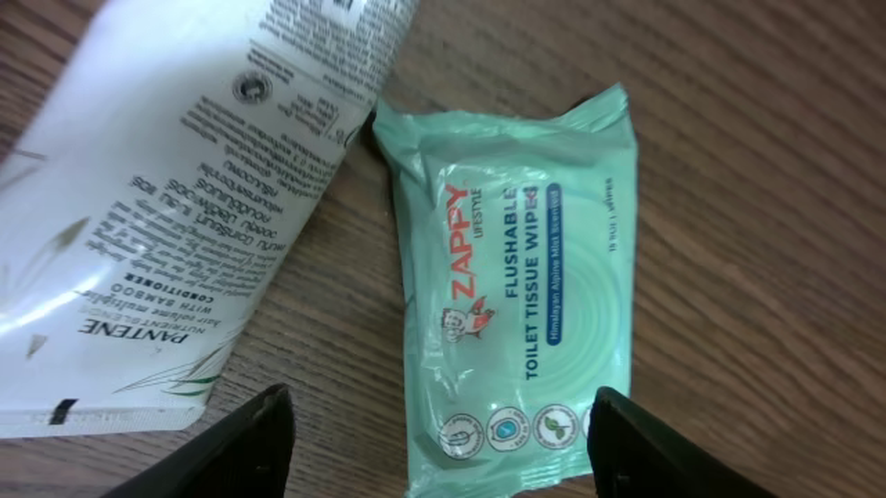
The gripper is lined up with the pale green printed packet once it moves 21 mm right and 34 mm up.
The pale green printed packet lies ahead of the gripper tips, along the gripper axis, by 49 mm.
